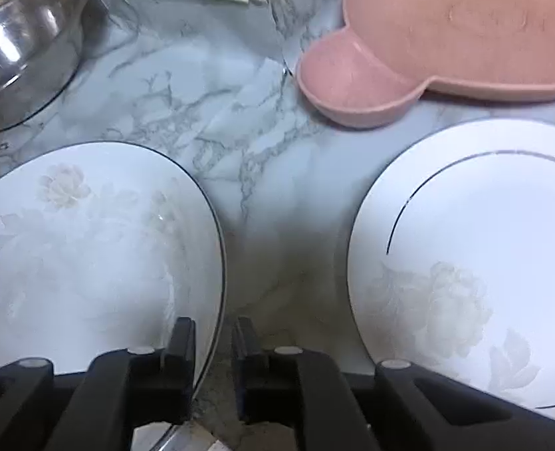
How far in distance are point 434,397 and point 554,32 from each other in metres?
0.287

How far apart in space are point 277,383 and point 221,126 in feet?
0.719

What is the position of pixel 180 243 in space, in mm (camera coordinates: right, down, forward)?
(-46, 9, 231)

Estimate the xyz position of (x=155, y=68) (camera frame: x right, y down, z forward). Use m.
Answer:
(-0.089, -0.117, 0.347)

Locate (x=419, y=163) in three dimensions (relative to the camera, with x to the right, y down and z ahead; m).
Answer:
(0.068, -0.029, 0.228)

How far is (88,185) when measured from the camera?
0.263 metres

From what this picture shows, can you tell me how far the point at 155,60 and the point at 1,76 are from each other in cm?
17.7

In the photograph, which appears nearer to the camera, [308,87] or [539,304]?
[539,304]

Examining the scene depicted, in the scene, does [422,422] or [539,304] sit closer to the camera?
[422,422]

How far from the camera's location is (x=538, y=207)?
213 mm

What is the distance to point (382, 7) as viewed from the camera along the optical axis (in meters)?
0.298

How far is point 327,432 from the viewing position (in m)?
0.069

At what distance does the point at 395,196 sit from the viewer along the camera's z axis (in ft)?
0.733

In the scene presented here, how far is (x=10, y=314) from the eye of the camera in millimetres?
245

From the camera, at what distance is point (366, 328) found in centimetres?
19.4

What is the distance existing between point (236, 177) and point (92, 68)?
197 millimetres

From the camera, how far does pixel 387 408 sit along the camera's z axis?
83mm

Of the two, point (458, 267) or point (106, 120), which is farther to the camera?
point (106, 120)

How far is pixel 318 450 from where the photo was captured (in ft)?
0.210

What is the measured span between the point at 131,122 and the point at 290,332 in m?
0.189

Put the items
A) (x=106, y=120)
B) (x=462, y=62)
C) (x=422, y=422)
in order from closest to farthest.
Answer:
(x=422, y=422) < (x=462, y=62) < (x=106, y=120)

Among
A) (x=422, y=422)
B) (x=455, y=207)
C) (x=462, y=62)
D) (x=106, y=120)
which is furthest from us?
(x=106, y=120)

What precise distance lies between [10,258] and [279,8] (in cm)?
22.0
